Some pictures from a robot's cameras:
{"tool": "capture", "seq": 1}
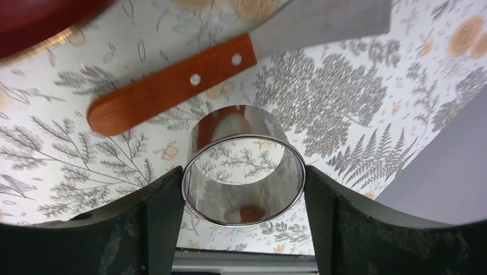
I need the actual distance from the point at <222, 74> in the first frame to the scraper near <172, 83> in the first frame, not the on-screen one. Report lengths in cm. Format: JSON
{"estimate_cm": 3.3}
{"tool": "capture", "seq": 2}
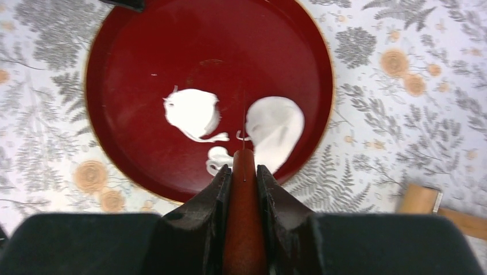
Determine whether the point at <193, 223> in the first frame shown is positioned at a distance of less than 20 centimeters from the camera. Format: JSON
{"estimate": false}
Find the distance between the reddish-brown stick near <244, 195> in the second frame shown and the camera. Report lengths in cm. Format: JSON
{"estimate_cm": 11.4}
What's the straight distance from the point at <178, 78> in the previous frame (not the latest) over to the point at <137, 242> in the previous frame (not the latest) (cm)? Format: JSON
{"estimate_cm": 10.3}
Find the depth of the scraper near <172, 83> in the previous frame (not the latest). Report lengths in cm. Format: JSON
{"estimate_cm": 15.5}
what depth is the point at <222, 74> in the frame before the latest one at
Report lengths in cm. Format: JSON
{"estimate_cm": 16.6}
